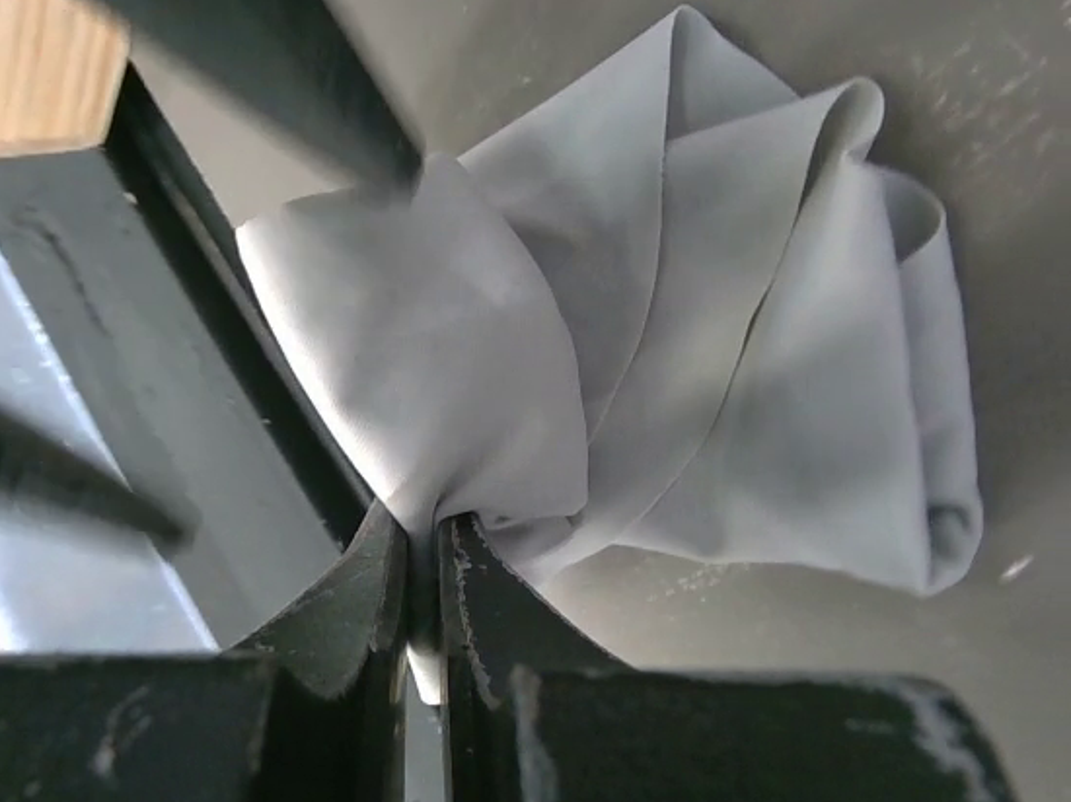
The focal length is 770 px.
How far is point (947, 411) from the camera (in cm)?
11.3
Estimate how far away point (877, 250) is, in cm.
11.0
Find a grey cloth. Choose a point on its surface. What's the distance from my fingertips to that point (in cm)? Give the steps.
Where the fingertips would meet: at (428, 509), depth ~ 14.9 cm
Grey cloth: at (663, 326), depth ~ 13.9 cm
Forward = object depth - fingertip depth = 13.9 - 14.9 = -1.0 cm
Right of the fingertips ~ 4.3 cm
Down from the fingertips ~ -3.5 cm
Straight-line distance = sqrt(forward**2 + right**2 + down**2) = sqrt((-1.0)**2 + 4.3**2 + (-3.5)**2) = 5.6 cm
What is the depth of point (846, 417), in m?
0.121
